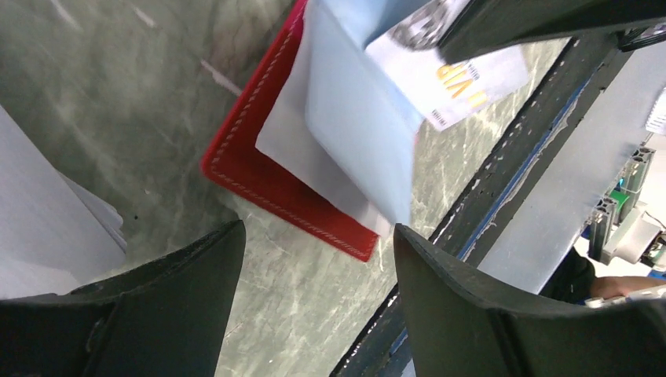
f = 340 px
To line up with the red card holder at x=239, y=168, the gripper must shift left.
